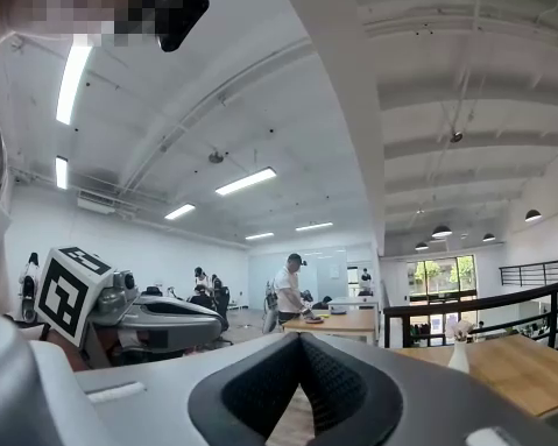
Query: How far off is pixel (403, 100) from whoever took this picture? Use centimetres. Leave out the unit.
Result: 193
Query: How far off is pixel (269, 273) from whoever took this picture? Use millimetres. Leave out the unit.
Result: 6410
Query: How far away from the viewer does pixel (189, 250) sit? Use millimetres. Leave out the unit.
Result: 5596
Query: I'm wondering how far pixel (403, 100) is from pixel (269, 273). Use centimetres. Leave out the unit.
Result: 617
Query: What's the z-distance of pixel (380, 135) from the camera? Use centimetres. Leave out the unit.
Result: 101
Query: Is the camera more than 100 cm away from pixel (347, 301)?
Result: yes
